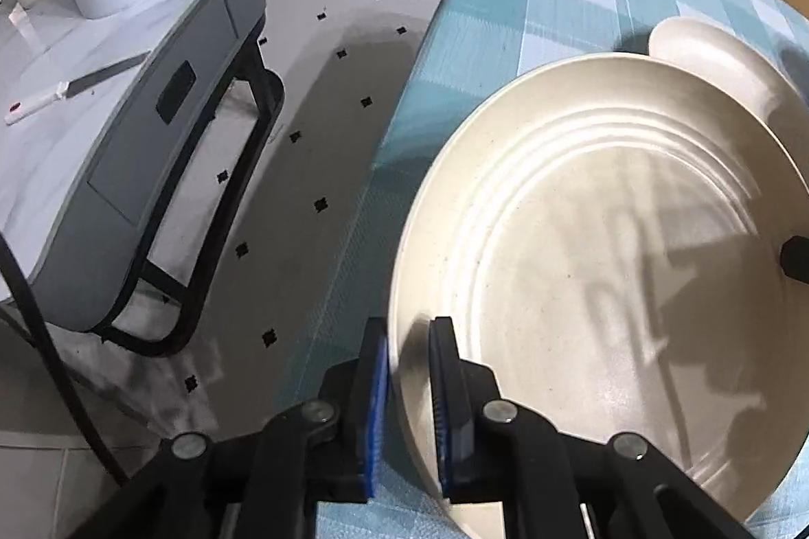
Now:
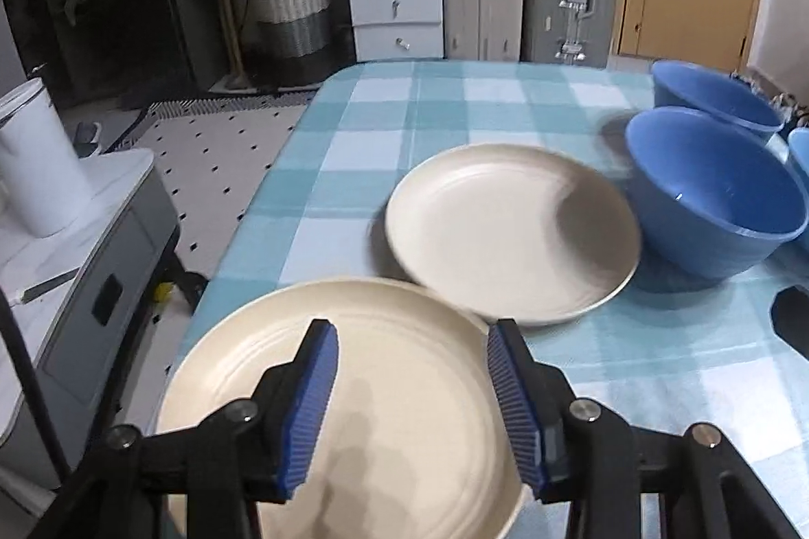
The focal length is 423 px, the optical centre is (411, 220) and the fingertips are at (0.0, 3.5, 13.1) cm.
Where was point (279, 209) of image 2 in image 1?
[491, 14]
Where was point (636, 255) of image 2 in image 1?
out of view
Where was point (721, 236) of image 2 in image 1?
out of view
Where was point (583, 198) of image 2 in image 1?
[786, 119]
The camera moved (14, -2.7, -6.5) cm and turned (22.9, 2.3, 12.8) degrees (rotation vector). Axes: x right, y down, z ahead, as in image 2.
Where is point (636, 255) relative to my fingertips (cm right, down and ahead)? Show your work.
In image 1: out of view, so can't triangulate
Depth by eye ≈ 27.0 cm
Right of the camera ≈ 16.0 cm
Down from the camera ≈ 2.5 cm
Offset = (right, down, depth) − fingertips = (16.0, 2.5, 27.0) − (0.0, 3.5, 13.1) = (16.0, -1.0, 13.9) cm
Between the fingers? no
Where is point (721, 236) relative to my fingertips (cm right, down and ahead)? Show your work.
In image 1: out of view, so can't triangulate
Depth by eye ≈ 21.3 cm
Right of the camera ≈ 19.4 cm
Down from the camera ≈ 1.0 cm
Offset = (right, down, depth) − fingertips = (19.4, 1.0, 21.3) − (0.0, 3.5, 13.1) = (19.4, -2.5, 8.2) cm
Between the fingers? no
